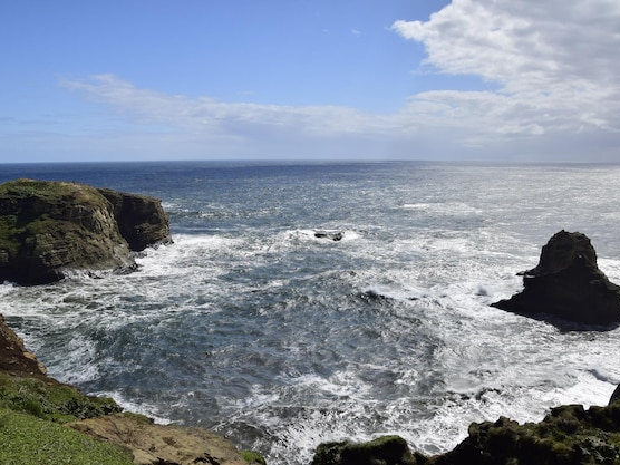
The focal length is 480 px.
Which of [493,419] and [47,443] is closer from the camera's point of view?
[47,443]

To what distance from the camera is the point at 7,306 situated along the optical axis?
44526 mm

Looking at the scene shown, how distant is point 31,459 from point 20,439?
1342 mm

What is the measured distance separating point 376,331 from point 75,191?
44165 mm

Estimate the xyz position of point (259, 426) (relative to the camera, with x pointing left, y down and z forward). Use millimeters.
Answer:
(2788, 10644, 26301)

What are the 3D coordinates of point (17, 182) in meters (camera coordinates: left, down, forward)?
(38.36, -6.57, 61.90)

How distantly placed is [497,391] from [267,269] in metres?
34.8

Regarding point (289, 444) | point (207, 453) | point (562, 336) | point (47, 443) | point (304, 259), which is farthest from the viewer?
point (304, 259)

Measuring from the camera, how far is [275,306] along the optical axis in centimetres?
4620

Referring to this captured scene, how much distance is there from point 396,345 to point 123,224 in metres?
49.3

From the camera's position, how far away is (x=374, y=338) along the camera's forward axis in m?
39.0

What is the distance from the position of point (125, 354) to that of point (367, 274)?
30.2m

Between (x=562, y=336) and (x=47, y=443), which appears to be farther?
(x=562, y=336)

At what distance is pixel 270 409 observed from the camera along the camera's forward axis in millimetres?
27957

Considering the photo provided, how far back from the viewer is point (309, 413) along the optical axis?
27.6 m

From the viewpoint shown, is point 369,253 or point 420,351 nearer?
point 420,351

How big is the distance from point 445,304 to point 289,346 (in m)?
17.6

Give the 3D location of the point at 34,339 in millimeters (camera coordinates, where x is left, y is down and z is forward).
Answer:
(21698, 8422, 37169)

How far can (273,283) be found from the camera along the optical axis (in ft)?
176

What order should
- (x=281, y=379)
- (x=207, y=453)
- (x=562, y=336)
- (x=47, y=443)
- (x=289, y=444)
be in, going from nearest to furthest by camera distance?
1. (x=47, y=443)
2. (x=207, y=453)
3. (x=289, y=444)
4. (x=281, y=379)
5. (x=562, y=336)

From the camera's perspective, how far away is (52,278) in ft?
171

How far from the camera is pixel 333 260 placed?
64.9 meters

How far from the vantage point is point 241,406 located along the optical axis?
28.4 m
